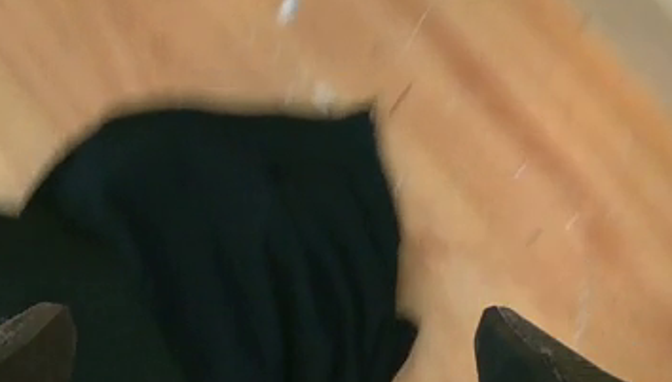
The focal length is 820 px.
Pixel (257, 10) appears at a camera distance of 349 mm.
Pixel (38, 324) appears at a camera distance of 131 mm.
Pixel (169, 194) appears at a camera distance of 288 mm.
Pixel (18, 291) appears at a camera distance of 255 mm.
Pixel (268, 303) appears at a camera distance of 278 mm.
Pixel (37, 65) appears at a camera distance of 339 mm.
